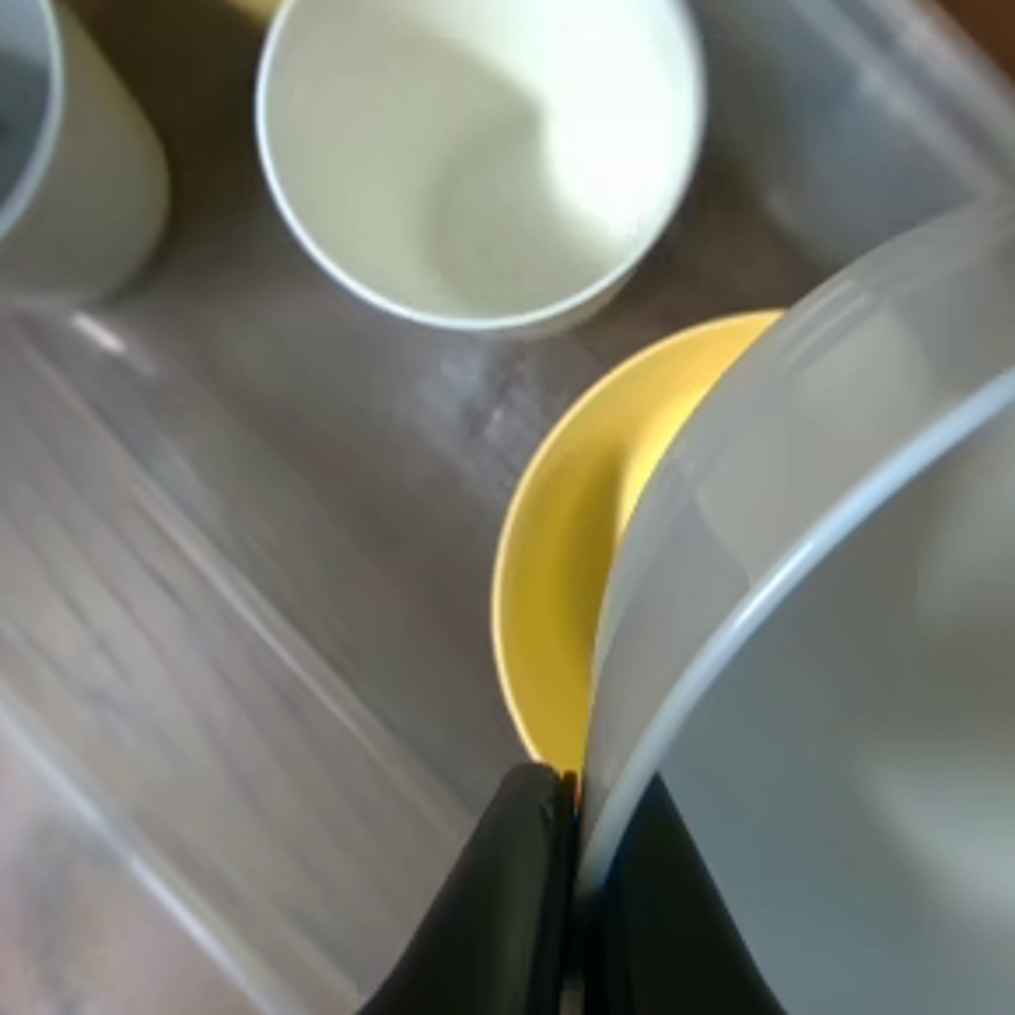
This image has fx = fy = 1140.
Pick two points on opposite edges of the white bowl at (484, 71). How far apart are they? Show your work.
Physical span: about 7.7 cm
Edges: (260, 105), (701, 105)
Span in the image = 701 - 260 = 441 px
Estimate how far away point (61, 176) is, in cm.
20.4
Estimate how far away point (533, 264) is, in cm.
27.7
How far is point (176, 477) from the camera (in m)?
0.28
